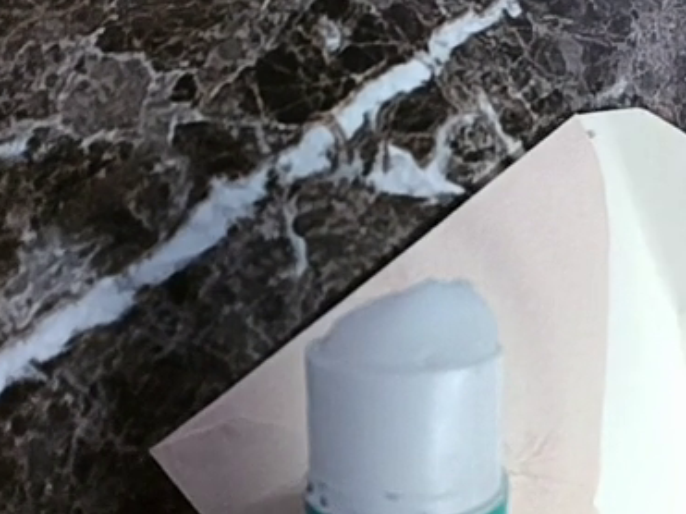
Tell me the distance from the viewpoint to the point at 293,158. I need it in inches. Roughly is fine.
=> Depth: 4in.
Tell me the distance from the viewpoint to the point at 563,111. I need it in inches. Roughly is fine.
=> Depth: 5in.
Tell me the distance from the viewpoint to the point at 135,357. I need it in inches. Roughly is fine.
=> Depth: 4in.
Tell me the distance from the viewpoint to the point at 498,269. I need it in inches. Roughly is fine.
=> Depth: 5in.
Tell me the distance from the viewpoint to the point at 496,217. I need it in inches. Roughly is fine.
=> Depth: 5in.
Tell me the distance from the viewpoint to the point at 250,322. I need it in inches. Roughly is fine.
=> Depth: 4in.
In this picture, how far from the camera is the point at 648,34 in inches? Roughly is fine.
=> 6in, roughly.
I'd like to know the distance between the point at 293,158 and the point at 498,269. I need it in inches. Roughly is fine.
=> roughly 2in
